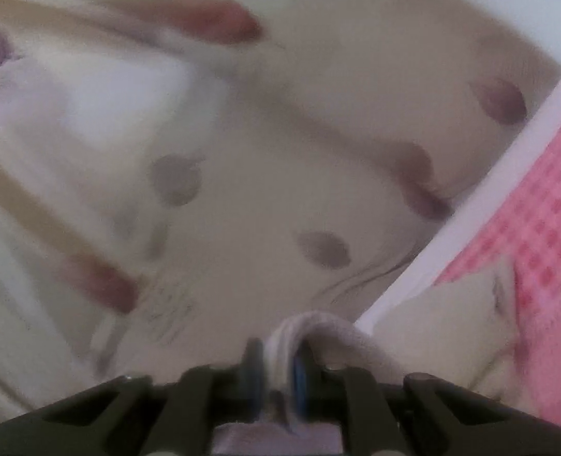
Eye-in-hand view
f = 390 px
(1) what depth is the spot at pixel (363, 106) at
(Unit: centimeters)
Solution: about 40.3 centimeters
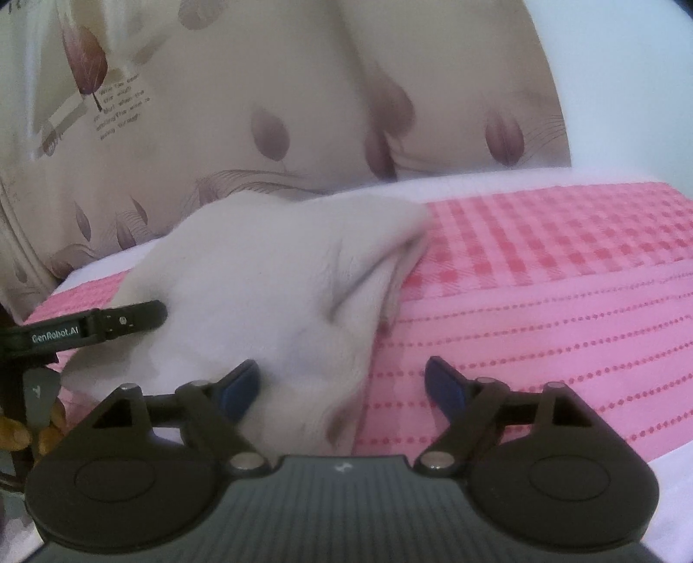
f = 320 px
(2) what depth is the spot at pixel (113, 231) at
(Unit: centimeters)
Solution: about 52.9 centimeters
